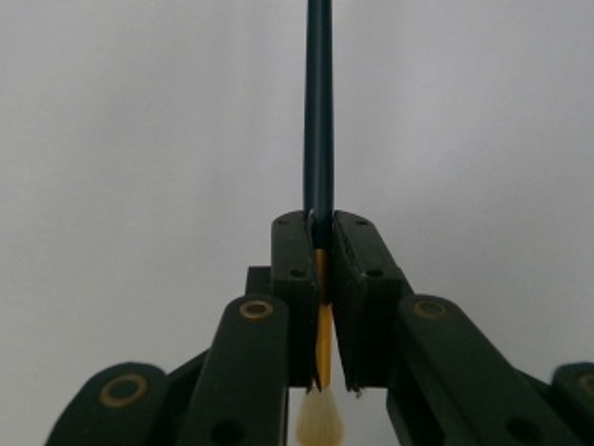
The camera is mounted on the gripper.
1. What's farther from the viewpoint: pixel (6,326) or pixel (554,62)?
pixel (6,326)
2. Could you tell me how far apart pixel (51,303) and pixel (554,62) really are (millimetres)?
around 229 millimetres
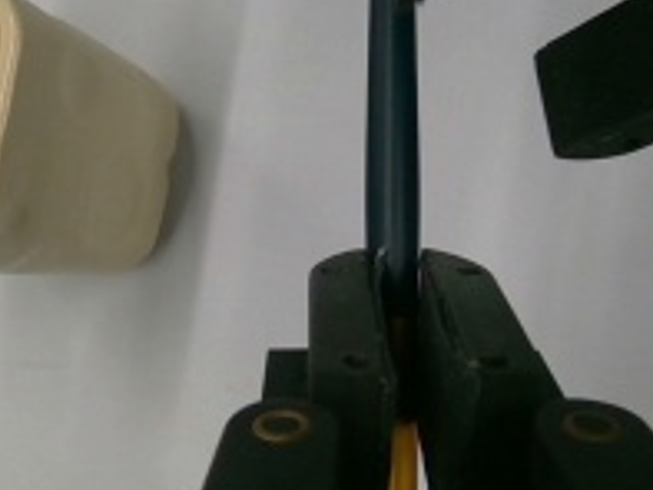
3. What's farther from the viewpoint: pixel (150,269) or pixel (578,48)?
pixel (150,269)
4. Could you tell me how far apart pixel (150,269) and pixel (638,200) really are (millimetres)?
around 188 millimetres
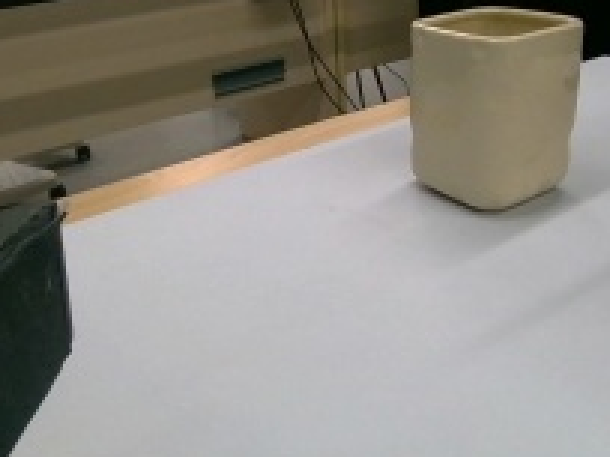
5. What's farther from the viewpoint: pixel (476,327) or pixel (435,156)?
pixel (435,156)
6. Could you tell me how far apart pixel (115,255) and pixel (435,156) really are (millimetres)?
around 203 millimetres
